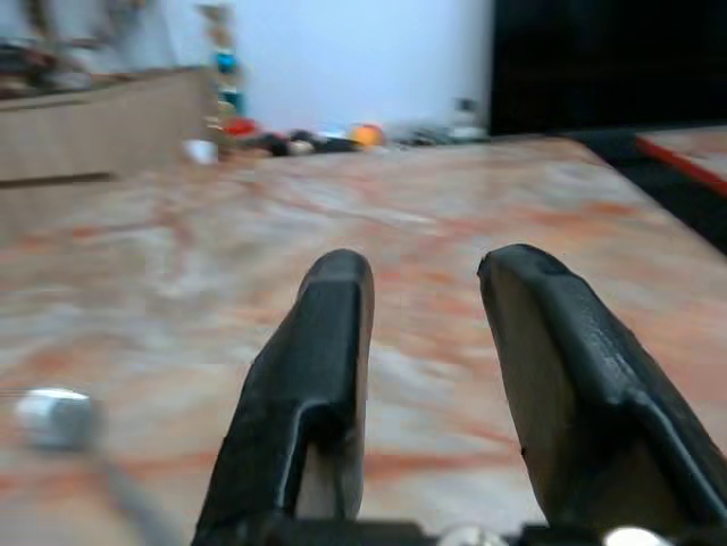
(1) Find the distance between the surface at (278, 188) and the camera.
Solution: 813 mm
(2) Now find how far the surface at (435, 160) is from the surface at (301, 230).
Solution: 377 mm
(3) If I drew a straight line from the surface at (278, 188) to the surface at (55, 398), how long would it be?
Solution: 561 mm
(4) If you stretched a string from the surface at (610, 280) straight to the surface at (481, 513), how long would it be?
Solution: 285 mm
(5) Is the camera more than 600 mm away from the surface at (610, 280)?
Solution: No
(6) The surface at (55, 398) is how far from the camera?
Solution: 306 mm
